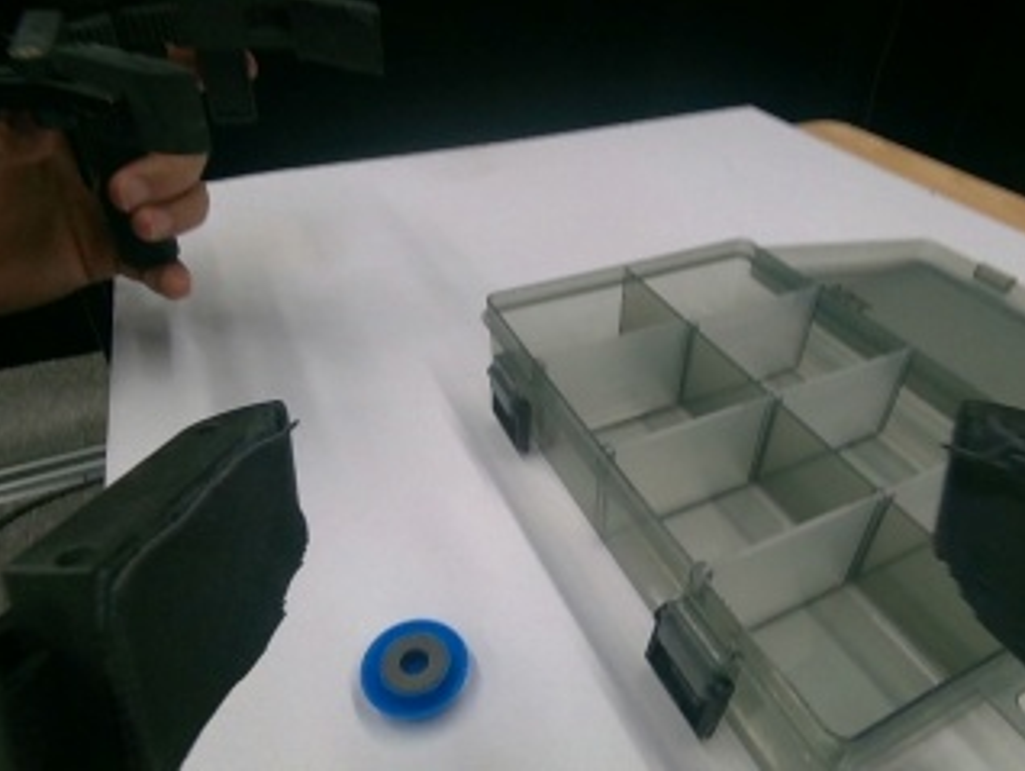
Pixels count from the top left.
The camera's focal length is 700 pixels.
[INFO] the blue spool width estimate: 2.7 cm
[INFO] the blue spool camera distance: 19.3 cm
